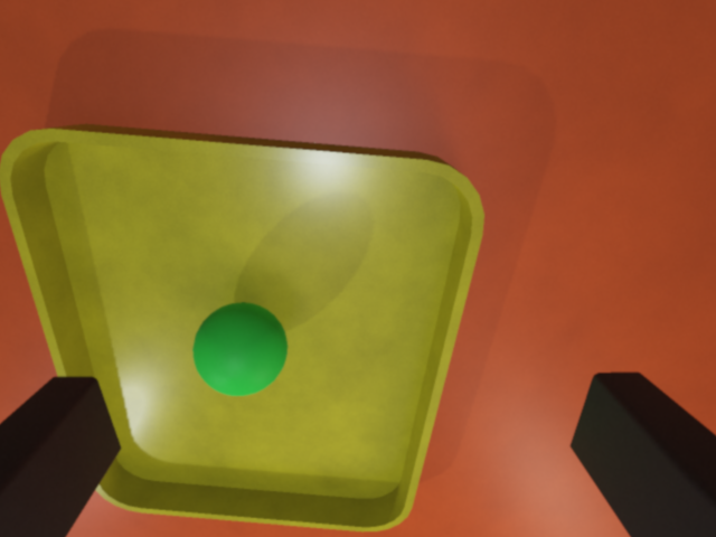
Operator: does the tool need to go right to center on the ball near (239, 349)
Robot: No.
Operator: does the tool need to go right to center on the tray near (280, 250)
Robot: No.
Operator: does the tool need to go right to center on the spot at pixel (236, 109)
Robot: No.
